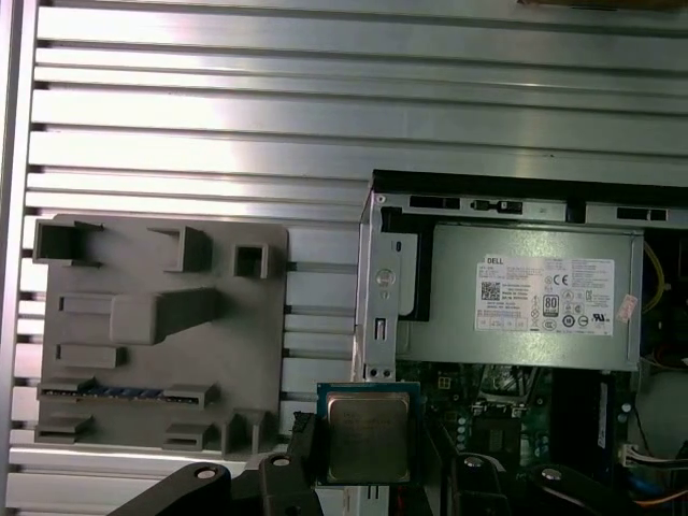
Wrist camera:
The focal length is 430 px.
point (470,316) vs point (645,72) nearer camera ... point (470,316)
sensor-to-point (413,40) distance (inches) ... 15.7
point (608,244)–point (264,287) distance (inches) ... 10.6
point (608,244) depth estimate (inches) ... 9.2
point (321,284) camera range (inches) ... 15.4
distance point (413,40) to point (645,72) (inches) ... 8.8
